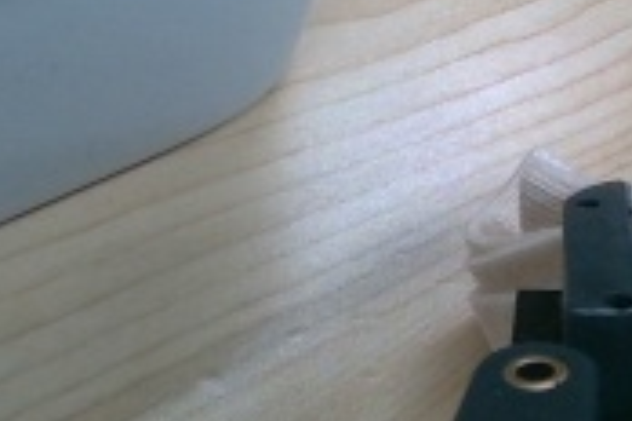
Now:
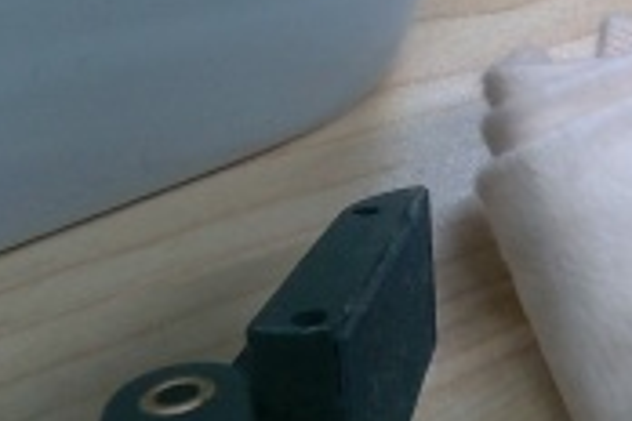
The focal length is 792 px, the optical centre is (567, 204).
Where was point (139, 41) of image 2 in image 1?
[97, 50]
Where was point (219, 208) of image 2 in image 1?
[147, 195]
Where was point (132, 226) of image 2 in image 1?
[70, 215]
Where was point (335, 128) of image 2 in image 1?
[242, 122]
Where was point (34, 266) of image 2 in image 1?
out of view
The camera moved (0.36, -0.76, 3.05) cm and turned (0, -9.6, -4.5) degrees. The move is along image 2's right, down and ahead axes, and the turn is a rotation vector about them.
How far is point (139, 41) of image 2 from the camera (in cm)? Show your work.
In image 1: (97, 50)
Lens distortion: small
Without the rotation = (97, 50) rotated by (0, 9.6, 4.5) degrees = (274, 33)
Shift in x = 274 - 139 = 135 px
Pixels from centre = 274 - 567 = -293 px
Depth = (focal length * move right - pixels from centre * move ahead) / shift = (792 * 0.36 - (-293) * 3.05) / 135 = (285.12 - (-893.65)) / 135 = 1178.77 / 135 = 8.7 cm
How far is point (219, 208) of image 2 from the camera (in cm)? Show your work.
In image 1: (147, 195)
Lens distortion: small
Without the rotation = (147, 195) rotated by (0, 9.6, 4.5) degrees = (306, 170)
Shift in x = 306 - 219 = 87 px
Pixels from centre = 306 - 567 = -261 px
Depth = (focal length * move right - pixels from centre * move ahead) / shift = (792 * 0.36 - (-261) * 3.05) / 87 = (285.12 - (-796.05)) / 87 = 1081.17 / 87 = 12.4 cm
